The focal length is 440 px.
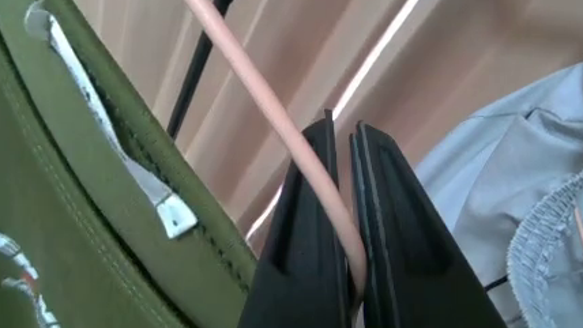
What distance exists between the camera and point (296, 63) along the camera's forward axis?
815 mm

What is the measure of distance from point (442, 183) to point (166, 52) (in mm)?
704

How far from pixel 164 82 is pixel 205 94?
169mm

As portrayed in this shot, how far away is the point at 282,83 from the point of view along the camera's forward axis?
0.852 meters

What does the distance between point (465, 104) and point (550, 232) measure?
30.2cm

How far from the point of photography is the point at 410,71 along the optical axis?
63.1cm

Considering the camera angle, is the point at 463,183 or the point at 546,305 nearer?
the point at 546,305

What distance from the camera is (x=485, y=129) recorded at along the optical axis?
1.684 feet

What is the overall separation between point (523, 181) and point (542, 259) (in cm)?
9.9

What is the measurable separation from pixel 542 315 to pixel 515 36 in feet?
1.208

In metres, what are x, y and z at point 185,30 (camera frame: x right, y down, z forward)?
(-0.218, -0.277, 0.934)

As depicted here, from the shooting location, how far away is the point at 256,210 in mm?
1002

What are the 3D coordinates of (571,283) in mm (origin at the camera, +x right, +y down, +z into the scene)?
(214, 92, 329)

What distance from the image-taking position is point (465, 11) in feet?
1.810

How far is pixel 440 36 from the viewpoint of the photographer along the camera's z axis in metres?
0.582

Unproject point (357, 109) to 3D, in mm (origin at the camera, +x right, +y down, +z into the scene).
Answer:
(107, -87, 710)

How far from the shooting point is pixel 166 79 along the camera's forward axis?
3.473 feet

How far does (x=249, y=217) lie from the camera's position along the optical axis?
3.432 feet

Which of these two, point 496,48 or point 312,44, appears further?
point 312,44

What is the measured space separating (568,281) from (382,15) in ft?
1.401

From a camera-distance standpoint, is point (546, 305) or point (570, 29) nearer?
point (546, 305)

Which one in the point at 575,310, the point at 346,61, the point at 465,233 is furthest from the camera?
the point at 346,61

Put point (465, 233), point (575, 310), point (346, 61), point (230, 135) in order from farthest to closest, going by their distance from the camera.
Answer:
point (230, 135)
point (346, 61)
point (465, 233)
point (575, 310)
